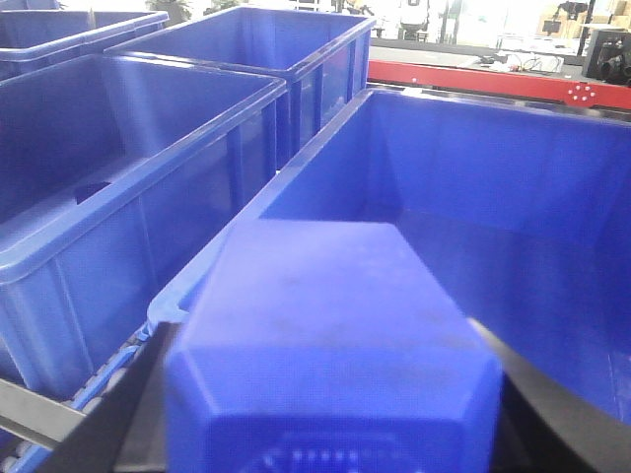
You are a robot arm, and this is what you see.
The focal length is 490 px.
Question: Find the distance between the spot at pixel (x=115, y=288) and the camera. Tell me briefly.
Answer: The spot at pixel (x=115, y=288) lies at roughly 45.0cm from the camera.

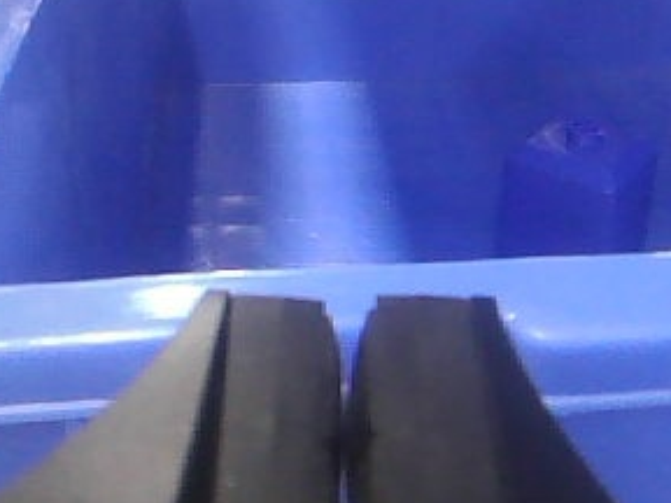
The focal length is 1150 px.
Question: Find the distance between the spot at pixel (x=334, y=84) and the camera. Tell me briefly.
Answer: The spot at pixel (x=334, y=84) lies at roughly 65.6cm from the camera.

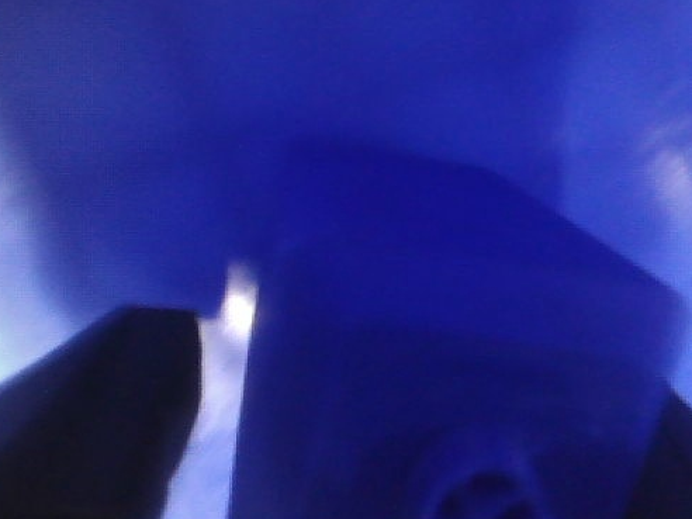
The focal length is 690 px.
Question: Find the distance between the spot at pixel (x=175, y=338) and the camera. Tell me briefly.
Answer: The spot at pixel (x=175, y=338) lies at roughly 9.7cm from the camera.

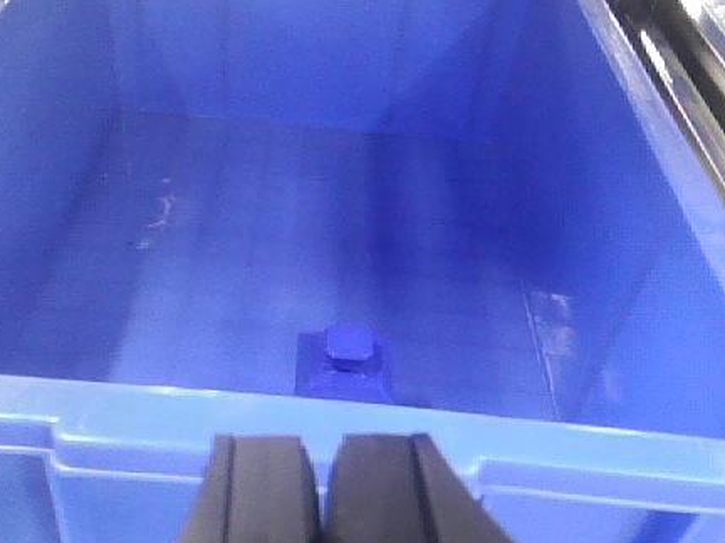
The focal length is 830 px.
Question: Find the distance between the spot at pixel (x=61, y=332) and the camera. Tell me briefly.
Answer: The spot at pixel (x=61, y=332) lies at roughly 47.3cm from the camera.

